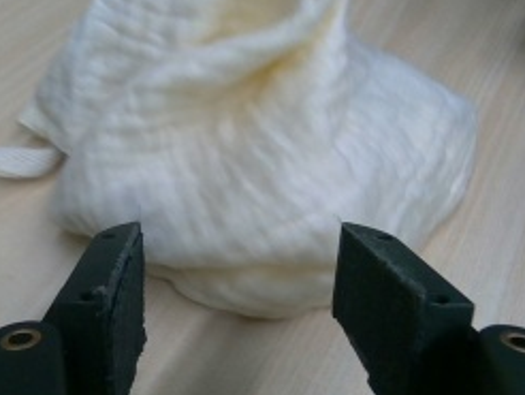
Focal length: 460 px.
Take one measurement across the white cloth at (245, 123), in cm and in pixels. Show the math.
Real span ~ 13.3 cm
Edge pixels: (75, 28), (431, 227)
Span in the image = sqrt((431 - 75)**2 + (227 - 28)**2) = 408 px
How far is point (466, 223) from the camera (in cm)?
16.5
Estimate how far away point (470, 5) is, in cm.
23.6
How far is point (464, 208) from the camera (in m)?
0.169
